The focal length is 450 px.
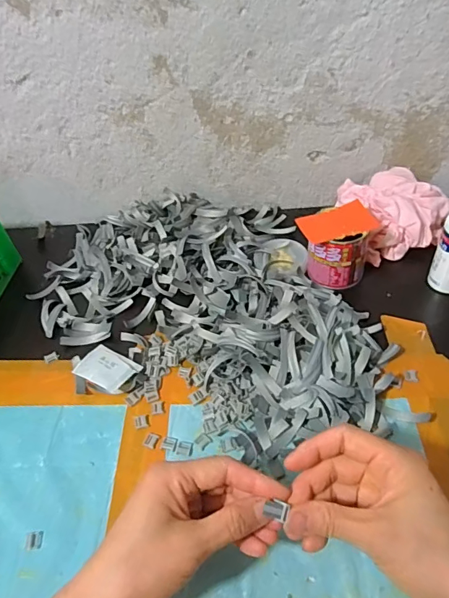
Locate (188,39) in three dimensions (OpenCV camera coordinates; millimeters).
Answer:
(-39, -284, 491)

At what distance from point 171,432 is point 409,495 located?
8.52 inches

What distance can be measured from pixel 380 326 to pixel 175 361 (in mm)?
215

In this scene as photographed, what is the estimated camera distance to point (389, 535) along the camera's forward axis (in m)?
0.259

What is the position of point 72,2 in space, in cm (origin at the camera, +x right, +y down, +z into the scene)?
(-15.8, -31.0, 46.9)

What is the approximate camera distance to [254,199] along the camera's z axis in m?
0.637

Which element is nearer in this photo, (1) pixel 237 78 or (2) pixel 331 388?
(2) pixel 331 388

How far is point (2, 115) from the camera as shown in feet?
1.835

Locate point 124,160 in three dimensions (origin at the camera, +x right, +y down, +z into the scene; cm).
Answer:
(-13.3, -18.5, 59.9)

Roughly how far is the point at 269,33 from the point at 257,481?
17.80 inches

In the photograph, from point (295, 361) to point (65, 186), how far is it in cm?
41.6

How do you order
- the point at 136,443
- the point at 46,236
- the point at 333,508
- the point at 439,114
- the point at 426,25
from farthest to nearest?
the point at 46,236 > the point at 439,114 > the point at 426,25 > the point at 136,443 > the point at 333,508

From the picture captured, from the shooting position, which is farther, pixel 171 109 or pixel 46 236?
pixel 46 236

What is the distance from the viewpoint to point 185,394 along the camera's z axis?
440 millimetres

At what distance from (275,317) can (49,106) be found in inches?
14.90

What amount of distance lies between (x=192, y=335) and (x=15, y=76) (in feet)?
1.207

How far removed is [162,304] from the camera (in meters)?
0.521

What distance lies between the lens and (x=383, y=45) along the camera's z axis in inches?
19.45

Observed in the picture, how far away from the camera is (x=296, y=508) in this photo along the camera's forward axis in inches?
11.32

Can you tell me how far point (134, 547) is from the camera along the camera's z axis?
0.259 meters

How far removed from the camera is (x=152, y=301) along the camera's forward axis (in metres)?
0.526

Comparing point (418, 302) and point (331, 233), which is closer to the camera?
point (331, 233)

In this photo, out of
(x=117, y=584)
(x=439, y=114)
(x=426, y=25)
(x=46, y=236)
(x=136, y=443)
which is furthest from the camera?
(x=46, y=236)
